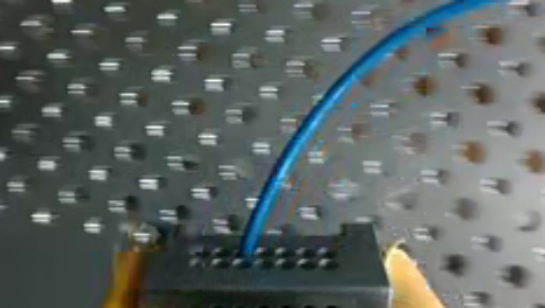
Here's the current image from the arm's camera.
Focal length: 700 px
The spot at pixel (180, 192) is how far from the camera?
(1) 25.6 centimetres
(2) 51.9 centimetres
1
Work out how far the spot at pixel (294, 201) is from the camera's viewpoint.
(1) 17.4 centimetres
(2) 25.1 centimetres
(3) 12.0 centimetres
2
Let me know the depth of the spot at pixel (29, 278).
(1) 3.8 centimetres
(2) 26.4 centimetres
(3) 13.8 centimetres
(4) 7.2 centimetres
2
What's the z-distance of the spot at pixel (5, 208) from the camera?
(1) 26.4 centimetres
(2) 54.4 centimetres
1
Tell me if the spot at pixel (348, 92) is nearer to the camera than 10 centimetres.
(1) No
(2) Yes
1
